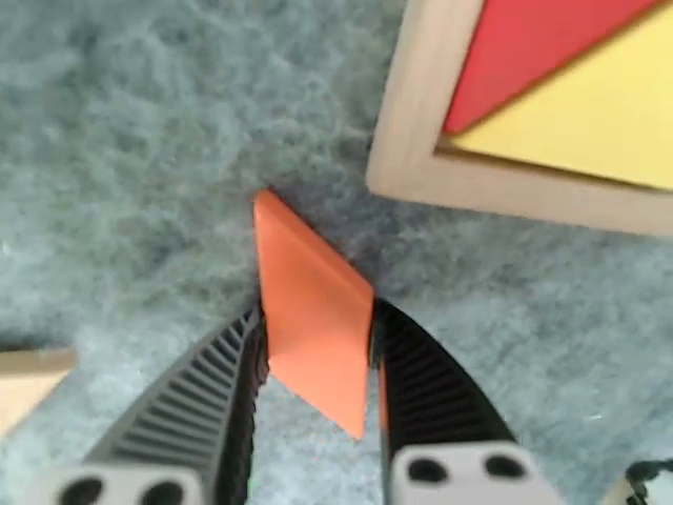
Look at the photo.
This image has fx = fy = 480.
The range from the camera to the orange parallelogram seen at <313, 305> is 104 millimetres.
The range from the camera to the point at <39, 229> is 91 millimetres.
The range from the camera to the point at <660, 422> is 169 millimetres.
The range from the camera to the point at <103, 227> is 93 millimetres.
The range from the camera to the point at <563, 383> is 144 millimetres.
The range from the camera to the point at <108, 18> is 74 millimetres.
